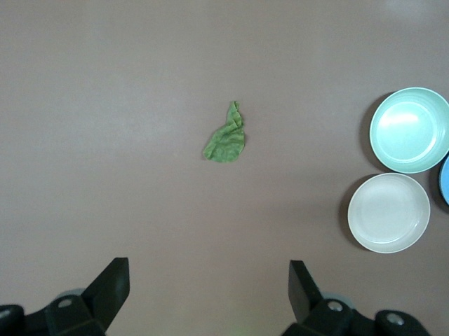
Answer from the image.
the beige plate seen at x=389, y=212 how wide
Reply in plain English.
Somewhere near 199 mm.
